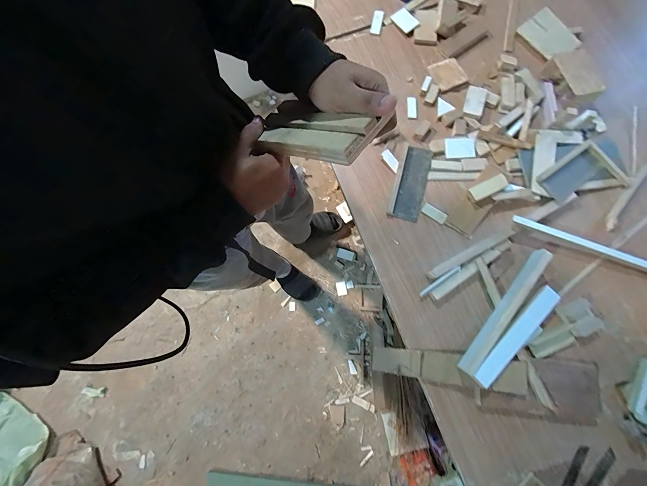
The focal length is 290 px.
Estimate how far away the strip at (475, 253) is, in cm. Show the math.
Edge pixels: (428, 277), (512, 230)
True span ≈ 20.1 cm
Span in pixels = √((512 - 428)² + (277 - 230)²) = 96 px
Depth = focal length × true span / span in pixels = 290 × 20.1 / 96 = 60.7 cm
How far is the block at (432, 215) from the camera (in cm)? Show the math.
Edge pixels: (422, 206), (446, 220)
True span ≈ 6.0 cm
Span in pixels = √((446 - 422)² + (220 - 206)²) = 28 px
Depth = focal length × true span / span in pixels = 290 × 6.0 / 28 = 62.1 cm
